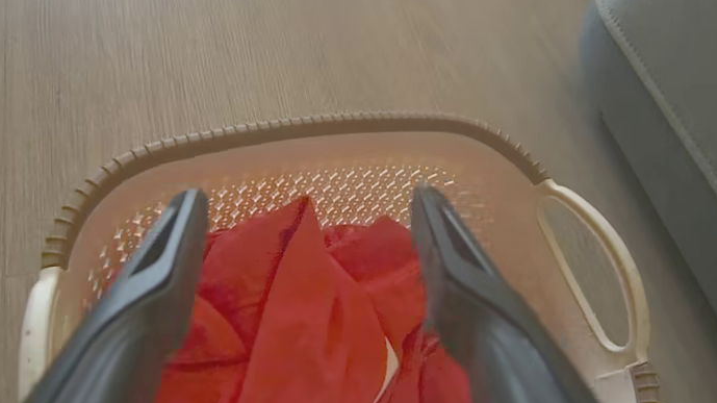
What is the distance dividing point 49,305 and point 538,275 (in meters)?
0.278

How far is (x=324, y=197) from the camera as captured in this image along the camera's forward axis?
36.1 centimetres

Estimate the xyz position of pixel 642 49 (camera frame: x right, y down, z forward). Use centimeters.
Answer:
(27.2, -14.6, 48.9)

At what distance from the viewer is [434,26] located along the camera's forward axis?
60.8 centimetres

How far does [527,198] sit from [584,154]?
0.301 meters

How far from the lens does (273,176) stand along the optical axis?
1.041 ft

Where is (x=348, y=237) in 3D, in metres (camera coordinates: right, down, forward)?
(-0.008, 0.025, 0.369)

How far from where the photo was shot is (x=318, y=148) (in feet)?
1.037

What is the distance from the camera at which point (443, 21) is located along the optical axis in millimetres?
617

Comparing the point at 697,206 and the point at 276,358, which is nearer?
the point at 276,358

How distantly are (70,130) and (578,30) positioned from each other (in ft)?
2.132

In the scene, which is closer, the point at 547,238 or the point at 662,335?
the point at 547,238

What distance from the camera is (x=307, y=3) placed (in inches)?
21.60

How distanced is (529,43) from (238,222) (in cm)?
50.3

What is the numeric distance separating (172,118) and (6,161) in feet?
0.427

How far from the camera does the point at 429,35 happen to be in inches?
23.41

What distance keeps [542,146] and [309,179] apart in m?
0.339

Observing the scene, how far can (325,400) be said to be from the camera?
28.4 cm

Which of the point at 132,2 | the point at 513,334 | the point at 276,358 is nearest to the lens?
the point at 513,334

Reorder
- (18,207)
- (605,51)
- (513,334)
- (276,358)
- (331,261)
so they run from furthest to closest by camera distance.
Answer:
(605,51) > (18,207) > (331,261) > (276,358) > (513,334)

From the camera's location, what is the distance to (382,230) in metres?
0.380

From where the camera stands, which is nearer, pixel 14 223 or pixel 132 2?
pixel 14 223

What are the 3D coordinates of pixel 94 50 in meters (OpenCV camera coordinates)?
(-0.240, -0.136, 0.432)
